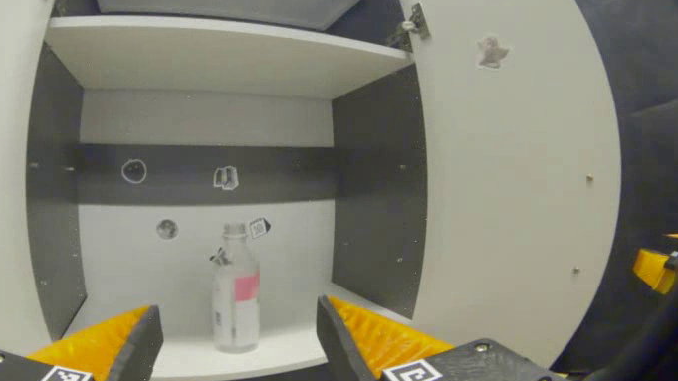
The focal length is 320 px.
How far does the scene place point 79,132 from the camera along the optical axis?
16.43 inches

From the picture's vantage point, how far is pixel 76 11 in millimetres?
271

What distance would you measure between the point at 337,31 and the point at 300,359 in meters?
0.708

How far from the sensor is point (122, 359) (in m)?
0.088

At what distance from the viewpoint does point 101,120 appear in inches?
17.29

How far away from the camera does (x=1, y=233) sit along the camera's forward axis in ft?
0.498

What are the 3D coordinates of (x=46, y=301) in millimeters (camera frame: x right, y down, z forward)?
(-342, 187, 254)

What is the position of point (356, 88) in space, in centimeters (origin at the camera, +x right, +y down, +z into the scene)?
(4.5, -22.9, 61.6)

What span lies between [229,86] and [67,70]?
30.0cm

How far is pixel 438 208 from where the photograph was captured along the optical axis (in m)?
0.456

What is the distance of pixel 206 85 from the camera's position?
0.514 meters

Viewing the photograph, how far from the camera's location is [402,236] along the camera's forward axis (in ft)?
1.746

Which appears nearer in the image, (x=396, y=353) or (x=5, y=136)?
(x=396, y=353)

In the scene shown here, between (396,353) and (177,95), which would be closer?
(396,353)

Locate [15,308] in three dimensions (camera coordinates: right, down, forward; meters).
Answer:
(-0.271, 0.148, 0.159)

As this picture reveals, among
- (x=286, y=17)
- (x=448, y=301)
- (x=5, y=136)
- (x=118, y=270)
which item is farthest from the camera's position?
(x=286, y=17)

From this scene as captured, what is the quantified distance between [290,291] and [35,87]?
0.638 metres

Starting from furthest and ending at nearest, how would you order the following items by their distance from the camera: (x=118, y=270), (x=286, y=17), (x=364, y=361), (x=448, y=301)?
(x=286, y=17) → (x=118, y=270) → (x=448, y=301) → (x=364, y=361)

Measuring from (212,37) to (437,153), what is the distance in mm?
361

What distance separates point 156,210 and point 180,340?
27.6 centimetres

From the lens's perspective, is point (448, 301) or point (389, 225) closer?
point (448, 301)

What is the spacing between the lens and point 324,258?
0.715 metres

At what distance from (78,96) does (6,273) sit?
40.9cm
